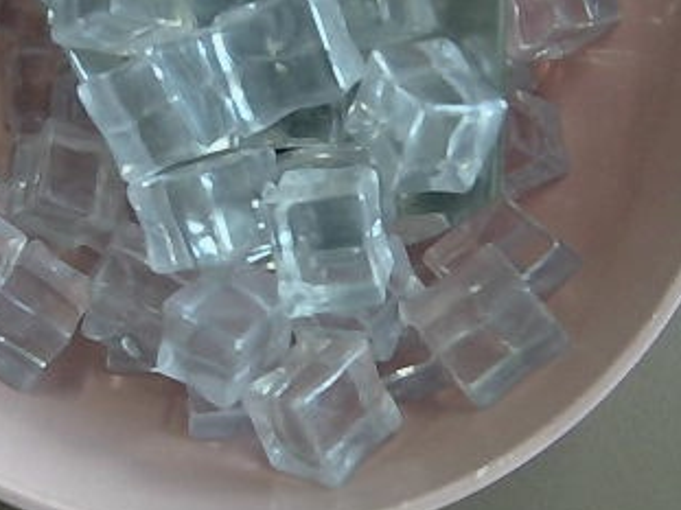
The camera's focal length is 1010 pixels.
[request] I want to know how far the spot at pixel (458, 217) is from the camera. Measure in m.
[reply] 0.221m.
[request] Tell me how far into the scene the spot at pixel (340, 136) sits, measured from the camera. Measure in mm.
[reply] 211mm.
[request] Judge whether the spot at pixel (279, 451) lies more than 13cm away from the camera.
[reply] Yes.
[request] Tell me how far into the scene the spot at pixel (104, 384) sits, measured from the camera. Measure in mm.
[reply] 243mm.
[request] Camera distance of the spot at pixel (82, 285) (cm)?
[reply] 23.0cm.
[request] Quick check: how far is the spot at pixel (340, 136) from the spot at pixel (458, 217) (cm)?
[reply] 3.2cm.
